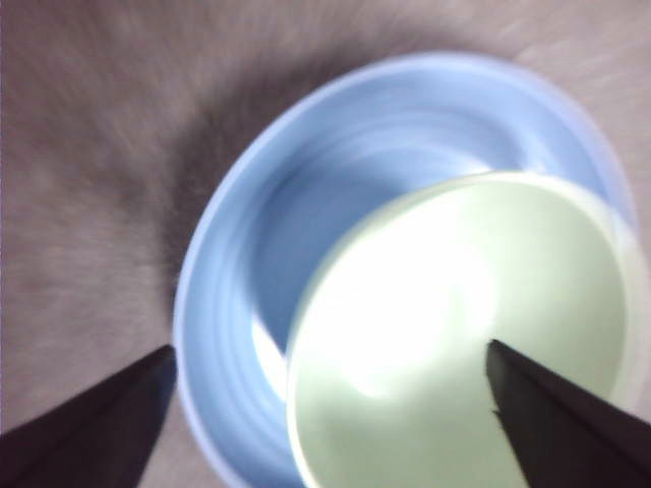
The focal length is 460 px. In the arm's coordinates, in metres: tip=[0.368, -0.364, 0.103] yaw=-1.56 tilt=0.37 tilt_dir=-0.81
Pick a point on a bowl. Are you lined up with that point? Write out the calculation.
Bowl: at (447, 346)
Spot straight below the gripper: (315, 329)
Error right in the image ≈ 0.074 m
Error up in the image ≈ -0.029 m
Image right, in the arm's axes = (cos(yaw), sin(yaw)) = (cos(-1.56), sin(-1.56)) = (0.011, -1.000)
Image up, in the arm's axes = (-sin(yaw), cos(yaw)) = (1.000, 0.011)
Move = error right × image right + error up × image up = 0.074 × (0.011, -1.000) + (-0.029) × (1.000, 0.011) = (-0.028, -0.074) m
Target = tip + move = (0.368, -0.364) + (-0.028, -0.074) = (0.340, -0.438) m
Distance to move = √((-0.028)² + (-0.074)²) = 0.079 m
Lined up (within 0.02 m)? 0.079 ≥ 0.02, so no
